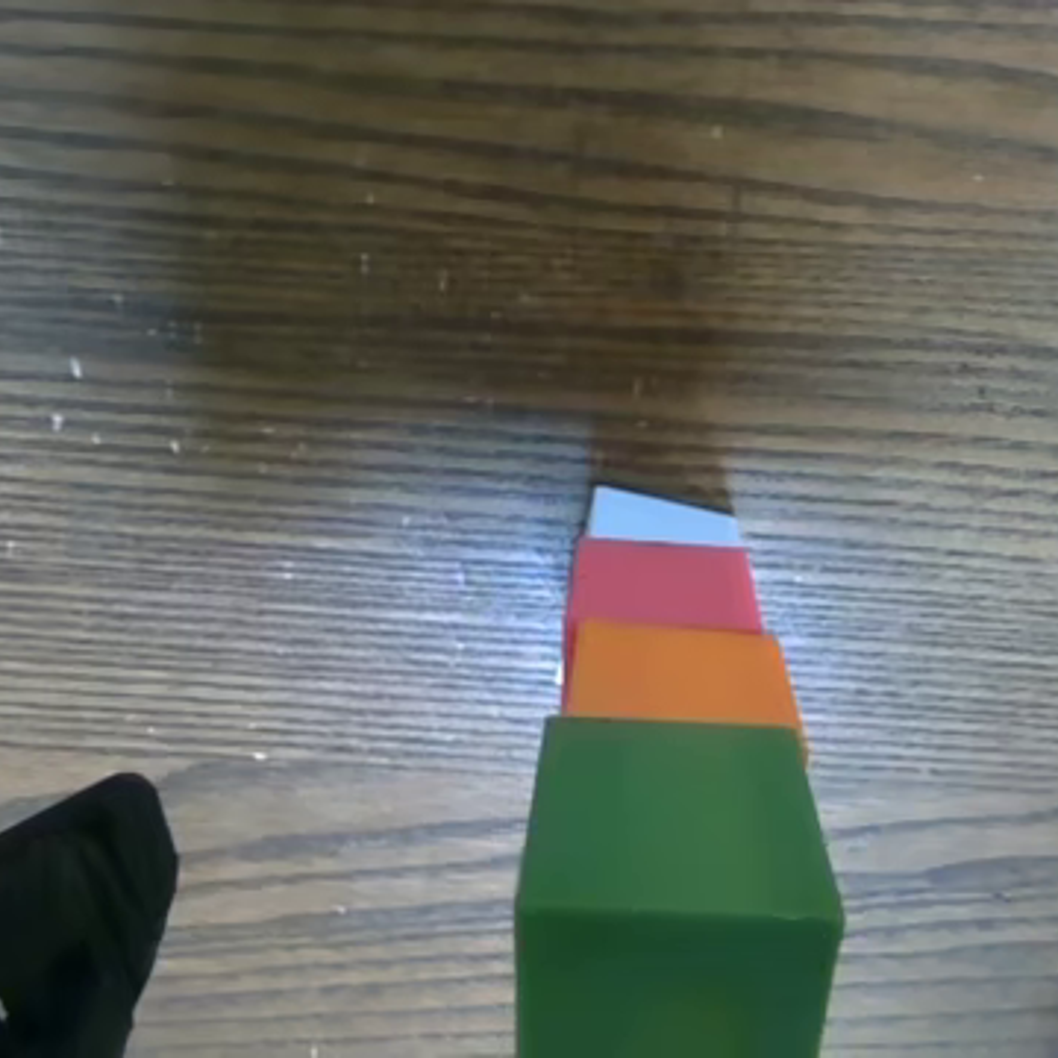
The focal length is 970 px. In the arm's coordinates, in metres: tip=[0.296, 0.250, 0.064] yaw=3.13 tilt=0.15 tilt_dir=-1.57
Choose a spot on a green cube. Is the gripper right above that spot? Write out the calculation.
Green cube: at (680, 921)
Going straight down, the gripper lands at: (636, 834)
Gap right in the image ≈ 0.003 m
Gap up in the image ≈ 0.008 m, after correcting for the viewing angle (in raw pixels, the point is below the landing spot)
Image right, in the arm's axes = (cos(yaw), sin(yaw)) = (cos(3.13), sin(3.13)) = (-1.000, 0.012)
Image up, in the arm's axes = (-sin(yaw), cos(yaw)) = (-0.012, -1.000)
Move = gap right × image right + gap up × image up = 0.003 × (-1.000, 0.012) + 0.008 × (-0.012, -1.000) = (-0.003, -0.008) m
Goal = tip + move = (0.296, 0.250) + (-0.003, -0.008) = (0.293, 0.242) m
Distance to move = √((-0.003)² + (-0.008)²) = 0.009 m
Lined up (within 0.02 m)? 0.009 < 0.02, so yes
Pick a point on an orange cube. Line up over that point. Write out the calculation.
Orange cube: at (653, 674)
Going straight down, the gripper lands at: (636, 834)
Gap right in the image ≈ 0.001 m
Gap up in the image ≈ 0.011 m
Image right, in the arm's axes = (cos(yaw), sin(yaw)) = (cos(3.13), sin(3.13)) = (-1.000, 0.012)
Image up, in the arm's axes = (-sin(yaw), cos(yaw)) = (-0.012, -1.000)
Move = gap right × image right + gap up × image up = 0.001 × (-1.000, 0.012) + 0.011 × (-0.012, -1.000) = (-0.001, -0.011) m
Goal = tip + move = (0.296, 0.250) + (-0.001, -0.011) = (0.295, 0.239) m
Distance to move = √((-0.001)² + (-0.011)²) = 0.011 m
Lined up before the move (within 0.02 m)? 0.011 < 0.02, so yes
